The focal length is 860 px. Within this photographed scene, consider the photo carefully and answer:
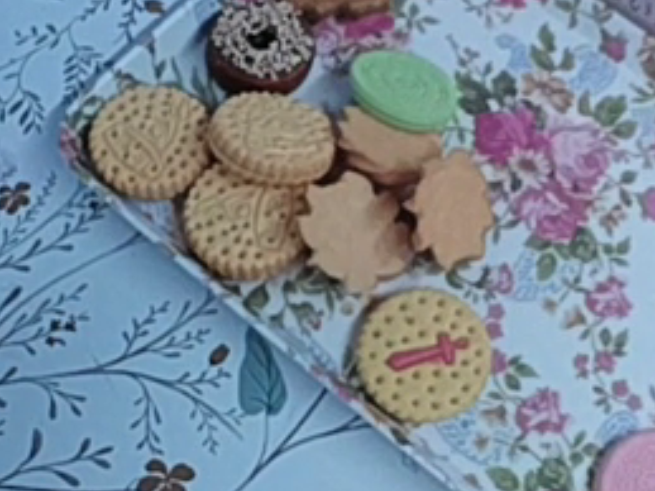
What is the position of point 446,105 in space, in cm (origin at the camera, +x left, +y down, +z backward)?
(-4.7, -5.4, -33.3)

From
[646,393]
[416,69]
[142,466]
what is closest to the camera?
[142,466]

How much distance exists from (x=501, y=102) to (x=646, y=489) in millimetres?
164

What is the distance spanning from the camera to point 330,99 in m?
0.345

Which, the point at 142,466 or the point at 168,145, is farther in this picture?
the point at 168,145

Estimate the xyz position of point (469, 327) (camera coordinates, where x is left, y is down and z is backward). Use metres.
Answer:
(-0.051, 0.029, -0.304)

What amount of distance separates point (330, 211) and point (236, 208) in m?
0.035

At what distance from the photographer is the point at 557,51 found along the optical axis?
14.48 inches

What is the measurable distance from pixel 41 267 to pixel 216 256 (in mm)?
68

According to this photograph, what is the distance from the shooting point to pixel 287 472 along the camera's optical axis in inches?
11.31

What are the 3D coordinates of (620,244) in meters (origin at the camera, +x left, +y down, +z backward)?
(-0.117, 0.000, -0.330)

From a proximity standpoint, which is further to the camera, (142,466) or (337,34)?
(337,34)

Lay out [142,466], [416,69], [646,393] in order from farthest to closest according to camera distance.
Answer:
1. [416,69]
2. [646,393]
3. [142,466]

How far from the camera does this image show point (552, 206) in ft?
1.096

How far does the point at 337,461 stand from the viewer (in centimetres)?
29.0

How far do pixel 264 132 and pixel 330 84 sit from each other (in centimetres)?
5.1

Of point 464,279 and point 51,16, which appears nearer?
point 464,279

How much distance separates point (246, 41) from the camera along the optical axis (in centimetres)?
33.8

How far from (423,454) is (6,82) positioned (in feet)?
0.737

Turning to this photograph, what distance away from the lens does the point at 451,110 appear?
33.3 cm

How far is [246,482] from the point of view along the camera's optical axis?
284mm

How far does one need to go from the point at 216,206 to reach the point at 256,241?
2.0 centimetres

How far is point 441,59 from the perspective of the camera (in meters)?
0.359
